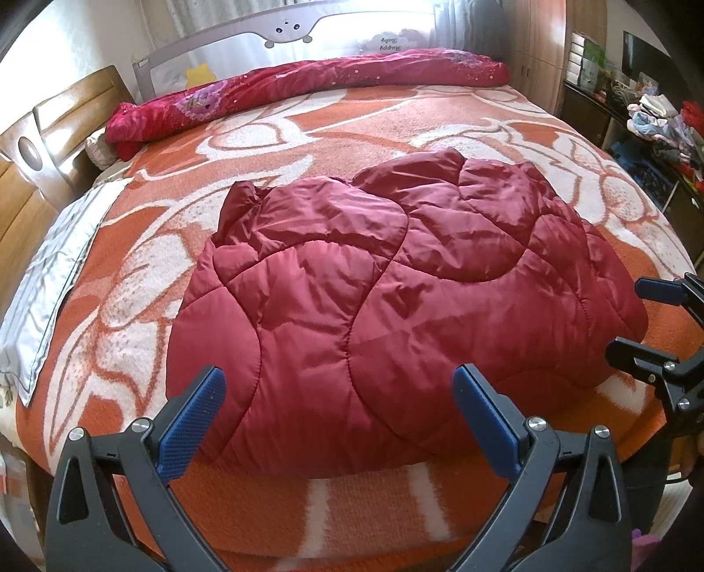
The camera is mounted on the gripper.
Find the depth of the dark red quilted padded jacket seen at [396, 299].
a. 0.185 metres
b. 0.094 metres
a
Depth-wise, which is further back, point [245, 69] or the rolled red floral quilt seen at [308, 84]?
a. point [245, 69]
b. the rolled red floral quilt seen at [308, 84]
a
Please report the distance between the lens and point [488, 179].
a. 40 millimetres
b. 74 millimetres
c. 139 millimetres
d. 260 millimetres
d
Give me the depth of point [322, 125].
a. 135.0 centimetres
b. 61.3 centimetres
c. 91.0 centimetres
b
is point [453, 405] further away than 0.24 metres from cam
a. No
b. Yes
a
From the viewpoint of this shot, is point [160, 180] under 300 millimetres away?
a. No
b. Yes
a
